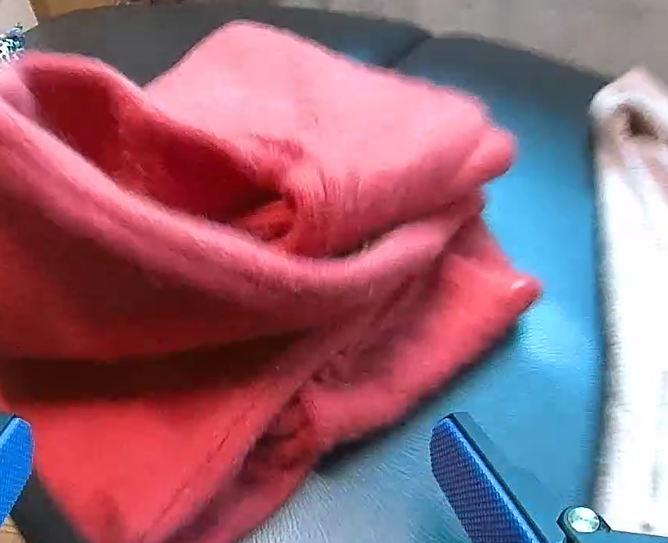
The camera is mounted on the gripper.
Question: Does the surface at (583,265) or the surface at (65,41) sit farther from the camera?
Answer: the surface at (65,41)

Question: So which is further, the surface at (280,373) or the surface at (190,17)?
Answer: the surface at (190,17)

Question: which of the surface at (622,195) and the surface at (274,516) does the camera see from farther away
Answer: the surface at (622,195)

Question: Would you say the surface at (562,74) sits under 0.61 m away from the camera? (yes/no)
Answer: yes

Question: Please give distance of the surface at (562,74) from the surface at (65,41).
Answer: approx. 0.719 m

